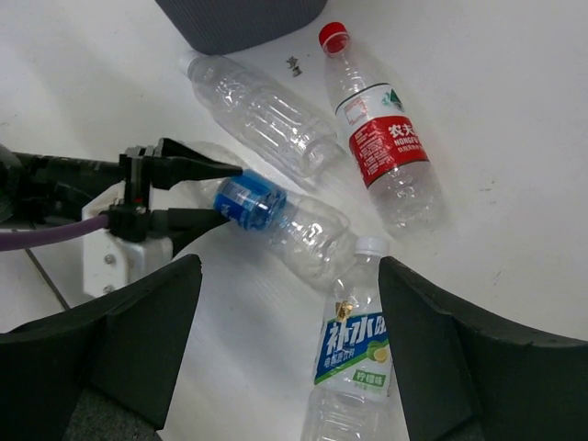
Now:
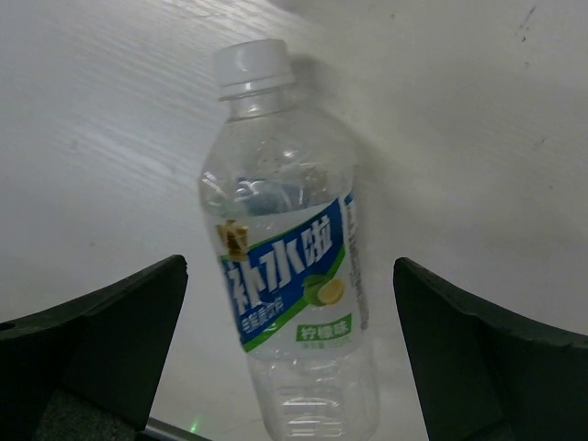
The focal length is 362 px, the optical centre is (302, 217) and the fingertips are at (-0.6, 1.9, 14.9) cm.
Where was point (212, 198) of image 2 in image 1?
[337, 291]
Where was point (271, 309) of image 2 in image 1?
[346, 354]
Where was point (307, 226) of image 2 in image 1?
[380, 314]
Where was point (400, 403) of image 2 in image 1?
out of view
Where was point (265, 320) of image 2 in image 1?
[339, 360]
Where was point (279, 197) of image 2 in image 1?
[371, 295]
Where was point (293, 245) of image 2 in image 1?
[371, 321]
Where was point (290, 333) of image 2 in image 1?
[351, 373]
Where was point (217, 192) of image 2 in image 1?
[341, 287]
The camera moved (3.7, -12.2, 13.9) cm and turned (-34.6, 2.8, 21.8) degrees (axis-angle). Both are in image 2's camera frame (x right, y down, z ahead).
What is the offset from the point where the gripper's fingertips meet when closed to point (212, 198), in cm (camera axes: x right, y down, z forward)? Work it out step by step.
Same point in image 1: (337, 291)
Lens distortion: small
Corrected for the turn = (337, 291) rotated by (34.6, -2.8, -21.8) degrees = (303, 52)
Shift in y = 52 - 198 = -146 px
Pixels from centre = 52 - 217 = -165 px
Depth = (focal length · move down - pixels from centre · move ahead) / shift = (362 · (-12.2) - (-165) · 13.9) / (-146) = (-4416.4 - (-2293.5)) / (-146) = -2122.9 / (-146) = 14.5 cm
Right of the camera = (x - centre x) · depth / focal length = (212 - 302) · 14.5 / 362 = -3.6 cm
Down from the camera = (y - centre y) · depth / focal length = (198 - 217) · 14.5 / 362 = -0.8 cm
From the fingertips = (right, down, depth) - fingertips = (-3.6, -0.8, 14.5) - (-0.6, 1.9, 14.9) = (-3.0, -2.7, -0.4) cm
Between the fingers? no
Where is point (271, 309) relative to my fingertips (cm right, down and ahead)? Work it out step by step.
Same point in image 1: (346, 354)
Lens distortion: small
Corrected for the turn = (346, 354) rotated by (34.6, -2.8, -21.8) degrees = (332, 110)
Shift in y = 110 - 309 = -199 px
Pixels from centre = 110 - 217 = -107 px
Depth = (focal length · move down - pixels from centre · move ahead) / shift = (362 · (-12.2) - (-107) · 13.9) / (-199) = (-4416.4 - (-1487.3)) / (-199) = -2929.1 / (-199) = 14.7 cm
Right of the camera = (x - centre x) · depth / focal length = (271 - 302) · 14.7 / 362 = -1.3 cm
Down from the camera = (y - centre y) · depth / focal length = (309 - 217) · 14.7 / 362 = 3.7 cm
From the fingertips = (right, down, depth) - fingertips = (-1.3, 3.7, 14.7) - (-0.6, 1.9, 14.9) = (-0.7, 1.8, -0.2) cm
Between the fingers? maybe
